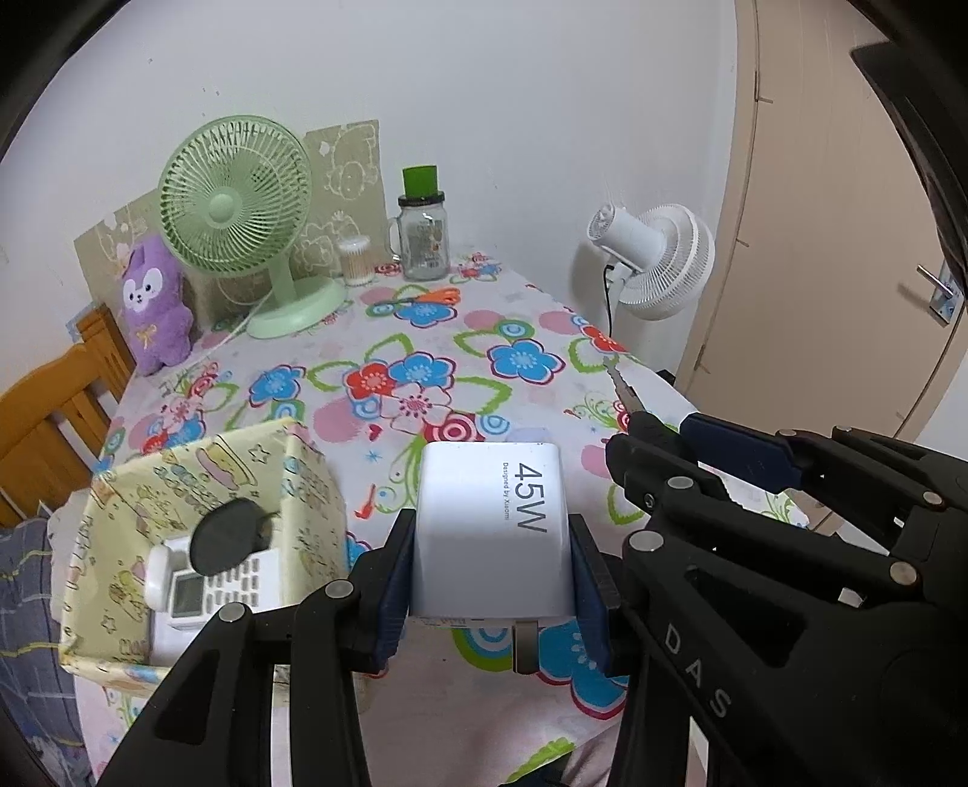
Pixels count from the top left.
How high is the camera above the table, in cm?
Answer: The camera is at 23.8cm.
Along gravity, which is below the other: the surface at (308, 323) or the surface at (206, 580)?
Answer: The surface at (308, 323) is lower.
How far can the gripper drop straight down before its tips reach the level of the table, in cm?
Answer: The tips are 12.1cm up.
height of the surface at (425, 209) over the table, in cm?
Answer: It's 11.9cm up.
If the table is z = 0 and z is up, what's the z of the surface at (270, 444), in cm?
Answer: It's 8.5cm up.
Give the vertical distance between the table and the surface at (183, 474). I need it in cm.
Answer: It's 7.9cm up.
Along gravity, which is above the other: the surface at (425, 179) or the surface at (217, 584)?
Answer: It's the surface at (425, 179).
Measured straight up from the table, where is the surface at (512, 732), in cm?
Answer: Its height is 0.0cm.
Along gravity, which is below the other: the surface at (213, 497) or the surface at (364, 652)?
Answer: It's the surface at (213, 497).
